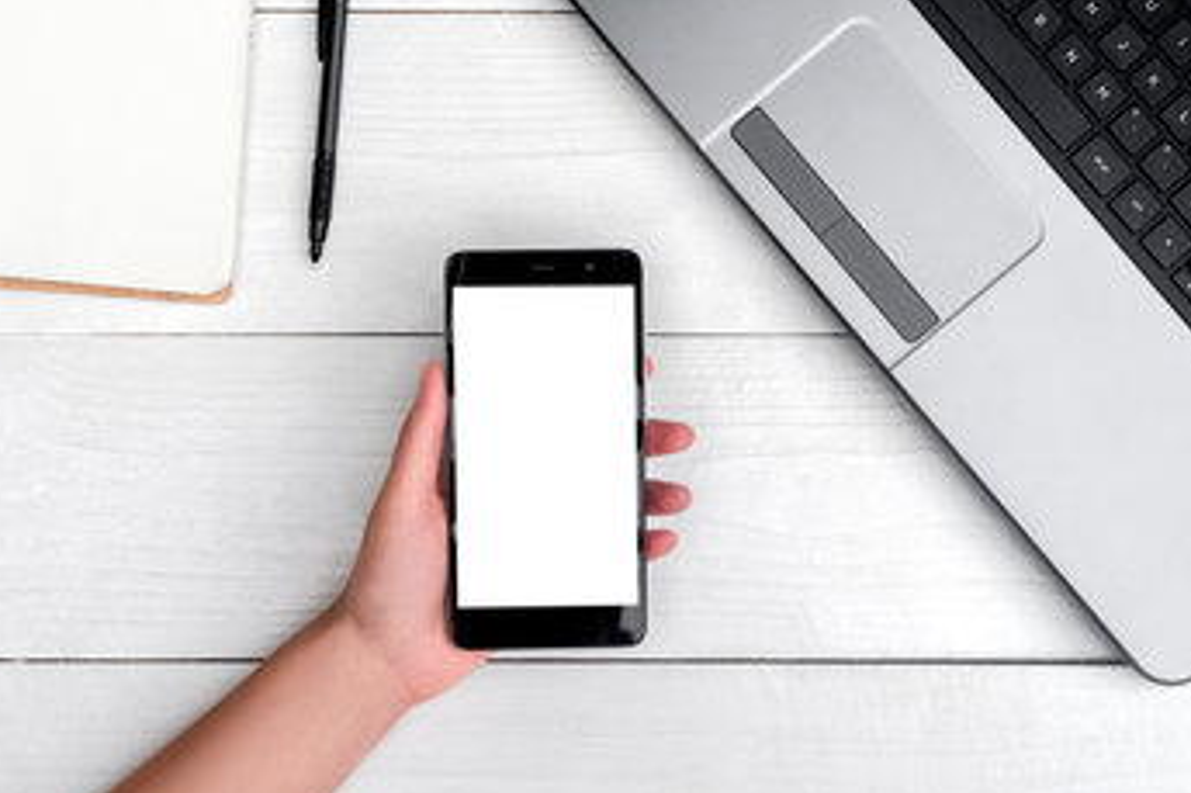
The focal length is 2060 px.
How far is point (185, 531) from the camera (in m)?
0.826
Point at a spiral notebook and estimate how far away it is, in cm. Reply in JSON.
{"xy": [60, 60], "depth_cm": 82.1}
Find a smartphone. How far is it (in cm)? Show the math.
Position in the image: (545, 448)
Edge pixels: (545, 254), (545, 645)
Size in the image = 645 - 254 = 391 px
True size ≈ 15.0 cm
Distance from the camera = focal length × true size / size in the image = 2060 × 15.0 / 391 = 79.0 cm
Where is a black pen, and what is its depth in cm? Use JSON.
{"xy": [330, 77], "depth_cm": 82.3}
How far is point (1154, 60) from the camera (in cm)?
79.0
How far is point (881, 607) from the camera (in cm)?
82.0
